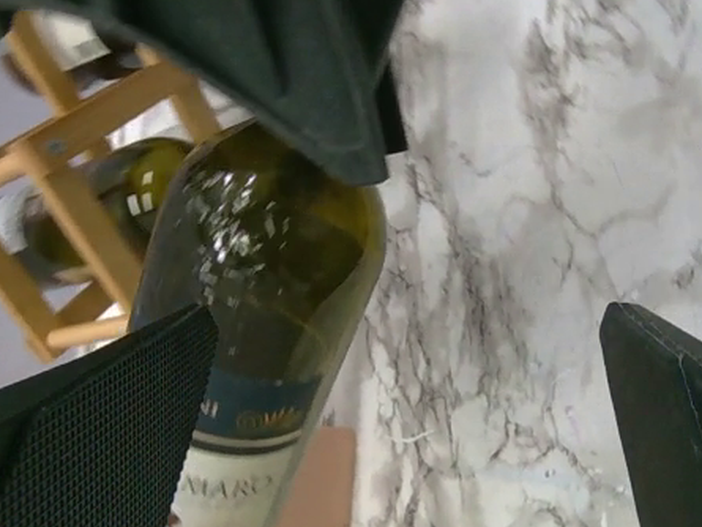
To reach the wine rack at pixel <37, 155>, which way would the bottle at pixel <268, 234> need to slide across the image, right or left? left
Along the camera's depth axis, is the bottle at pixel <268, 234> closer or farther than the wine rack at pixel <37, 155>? closer
